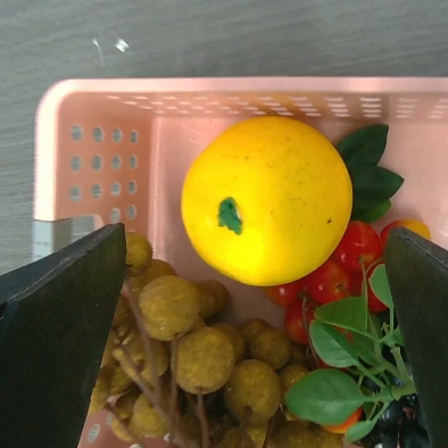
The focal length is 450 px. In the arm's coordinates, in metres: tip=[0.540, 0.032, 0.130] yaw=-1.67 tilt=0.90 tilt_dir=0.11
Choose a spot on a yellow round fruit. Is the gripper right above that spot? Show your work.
Yellow round fruit: at (267, 192)
Going straight down, the gripper lands at: (274, 225)
Error right in the picture ≈ -0.003 m
Error up in the picture ≈ 0.013 m
Picture right, in the arm's axes = (cos(yaw), sin(yaw)) = (cos(-1.67), sin(-1.67)) = (-0.099, -0.995)
Picture up, in the arm's axes = (-sin(yaw), cos(yaw)) = (0.995, -0.099)
Move = error right * picture right + error up * picture up = -0.003 * (-0.099, -0.995) + 0.013 * (0.995, -0.099) = (0.013, 0.002) m
Target = tip + move = (0.540, 0.032) + (0.013, 0.002) = (0.553, 0.034) m
Distance to move = sqrt(0.013^2 + 0.002^2) = 0.013 m
Lined up (within 0.02 m)? 0.013 < 0.02, so yes
